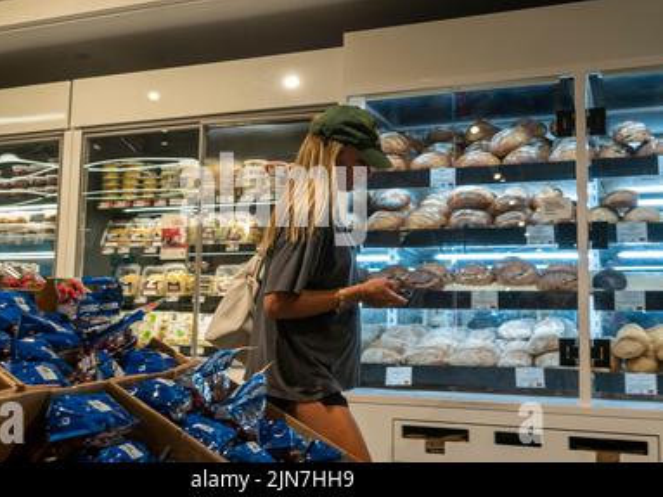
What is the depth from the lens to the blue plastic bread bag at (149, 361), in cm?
157.6
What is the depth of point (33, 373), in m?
1.217
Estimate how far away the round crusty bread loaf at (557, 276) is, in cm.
298.4
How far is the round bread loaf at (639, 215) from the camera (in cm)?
294.2
